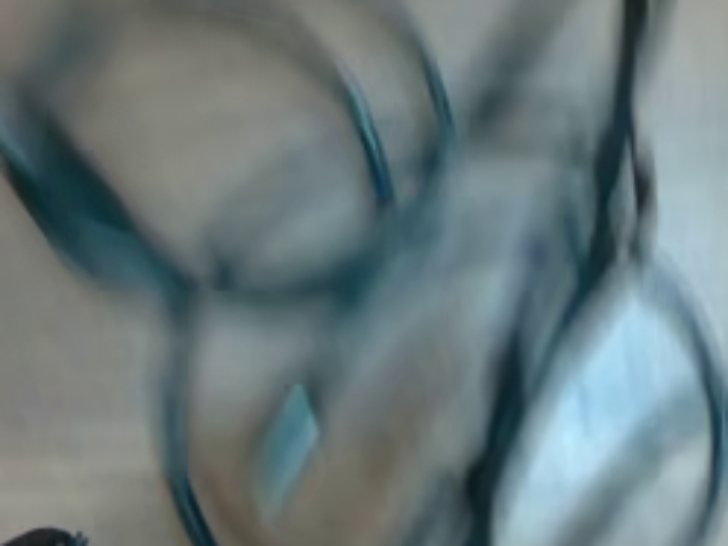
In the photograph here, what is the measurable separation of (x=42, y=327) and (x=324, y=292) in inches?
2.87

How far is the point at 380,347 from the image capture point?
0.266 metres

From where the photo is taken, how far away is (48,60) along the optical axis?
11.17 inches

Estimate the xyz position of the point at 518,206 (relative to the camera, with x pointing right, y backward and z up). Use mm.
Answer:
(44, -269, 19)

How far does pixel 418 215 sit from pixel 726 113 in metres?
0.096

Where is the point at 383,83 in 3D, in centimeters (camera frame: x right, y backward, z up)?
(0.6, -27.7, 5.4)

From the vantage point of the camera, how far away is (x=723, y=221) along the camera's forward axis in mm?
264

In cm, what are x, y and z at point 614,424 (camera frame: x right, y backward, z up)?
(6.9, -25.8, -4.2)

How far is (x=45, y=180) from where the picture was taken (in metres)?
0.279

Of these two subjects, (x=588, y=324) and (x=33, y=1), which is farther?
(x=33, y=1)

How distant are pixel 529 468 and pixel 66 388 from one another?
123mm

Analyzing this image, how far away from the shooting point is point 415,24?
27.8 cm

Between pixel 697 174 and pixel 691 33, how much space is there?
0.044 metres

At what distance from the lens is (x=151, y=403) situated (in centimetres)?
26.8

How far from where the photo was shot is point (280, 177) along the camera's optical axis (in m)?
0.275

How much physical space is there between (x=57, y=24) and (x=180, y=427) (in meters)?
0.117

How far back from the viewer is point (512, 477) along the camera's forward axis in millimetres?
258

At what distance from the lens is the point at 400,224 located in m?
0.270

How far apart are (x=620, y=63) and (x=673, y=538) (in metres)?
0.137

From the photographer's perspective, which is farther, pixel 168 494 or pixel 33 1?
pixel 33 1
